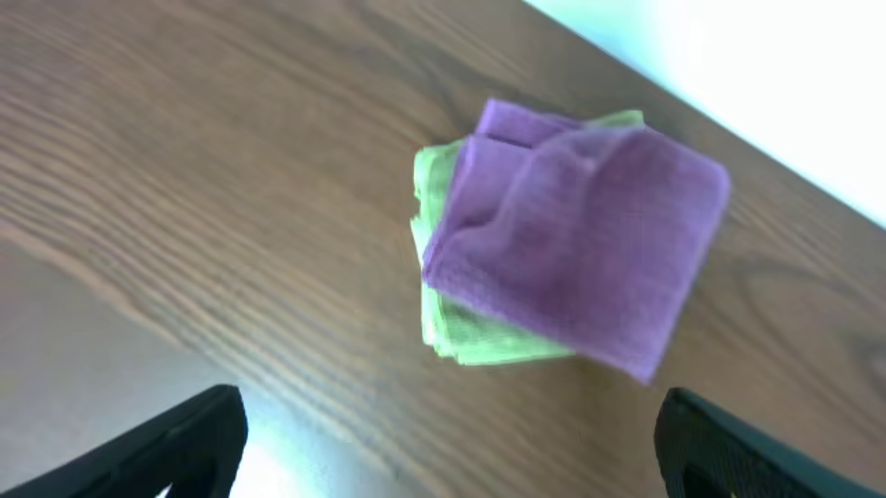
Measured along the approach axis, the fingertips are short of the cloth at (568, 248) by 14.7 cm.
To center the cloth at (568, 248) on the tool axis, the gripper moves 6.6 cm right and 3.3 cm down.
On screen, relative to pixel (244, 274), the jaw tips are lower.
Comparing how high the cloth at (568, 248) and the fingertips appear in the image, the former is higher.
